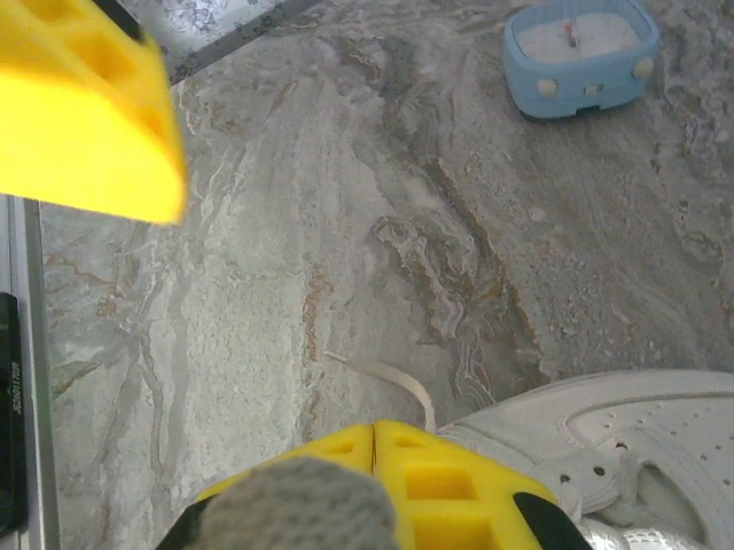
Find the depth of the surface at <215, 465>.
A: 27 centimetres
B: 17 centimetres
A
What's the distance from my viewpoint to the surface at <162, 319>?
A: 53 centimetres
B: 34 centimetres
B
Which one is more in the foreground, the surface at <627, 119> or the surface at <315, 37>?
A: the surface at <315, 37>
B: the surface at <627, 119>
B
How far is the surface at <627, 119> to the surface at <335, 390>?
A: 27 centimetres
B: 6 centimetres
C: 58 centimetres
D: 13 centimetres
A
